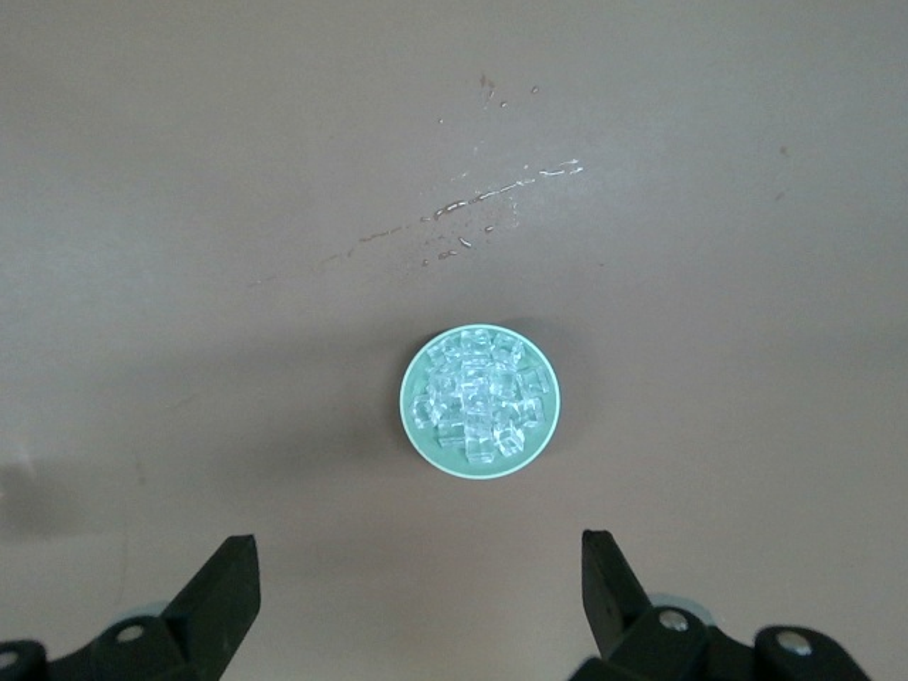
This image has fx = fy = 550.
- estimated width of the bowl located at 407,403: 13.4 centimeters
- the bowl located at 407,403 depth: 46.7 centimeters
